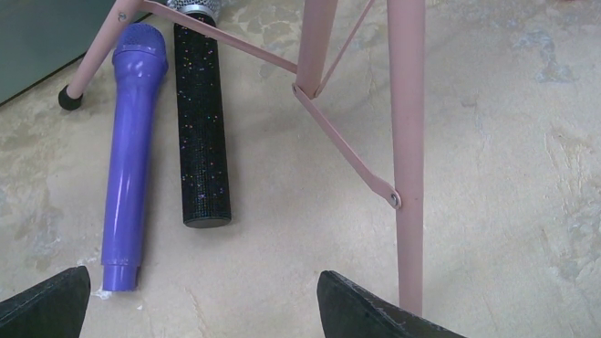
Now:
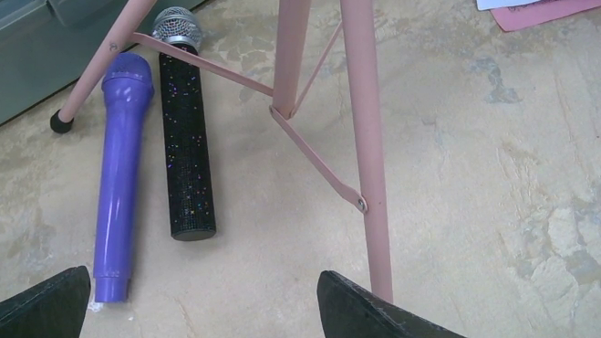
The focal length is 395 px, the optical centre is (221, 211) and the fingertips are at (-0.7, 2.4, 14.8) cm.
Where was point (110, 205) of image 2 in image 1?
[119, 190]
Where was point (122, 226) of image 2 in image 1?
[132, 211]
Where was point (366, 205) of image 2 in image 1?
[399, 199]
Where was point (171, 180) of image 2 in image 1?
[185, 163]
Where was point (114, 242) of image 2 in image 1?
[123, 229]
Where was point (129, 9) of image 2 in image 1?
out of view
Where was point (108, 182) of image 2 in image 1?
[117, 164]
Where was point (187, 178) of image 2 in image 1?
[201, 161]
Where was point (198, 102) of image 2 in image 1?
[214, 78]
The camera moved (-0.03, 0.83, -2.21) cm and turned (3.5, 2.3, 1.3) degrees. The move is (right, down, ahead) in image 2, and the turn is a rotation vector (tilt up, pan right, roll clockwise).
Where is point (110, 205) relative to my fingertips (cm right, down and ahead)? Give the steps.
Match in image 1: (119, 190)
Lens distortion: small, but the shift is too small to rely on once the turn is undone
Depth ≈ 33.7 cm
Right of the camera = (x - centre x) × depth / focal length = (110 - 221) × 33.7 / 395 = -9.5 cm
Down from the camera = (y - centre y) × depth / focal length = (205 - 211) × 33.7 / 395 = -0.5 cm
From the fingertips = (right, down, depth) - fingertips = (-9.5, -0.5, 33.7) - (-0.7, 2.4, 14.8) = (-8.8, -2.9, 18.9) cm
Would the fingertips close on that exact spot? no
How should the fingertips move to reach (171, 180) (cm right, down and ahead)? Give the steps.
Match in image 1: (185, 163)
Lens distortion: small
Without the rotation = (185, 163) rotated by (-3.5, -2.3, -1.3) degrees = (168, 188)
Parallax in y = 188 - 180 = 8 px, too small to triangulate
Depth ≈ 34.1 cm
Right of the camera = (x - centre x) × depth / focal length = (171 - 221) × 34.1 / 395 = -4.3 cm
Down from the camera = (y - centre y) × depth / focal length = (180 - 211) × 34.1 / 395 = -2.7 cm
From the fingertips = (right, down, depth) - fingertips = (-4.3, -2.7, 34.1) - (-0.7, 2.4, 14.8) = (-3.6, -5.1, 19.3) cm
Would the fingertips close on that exact spot? no
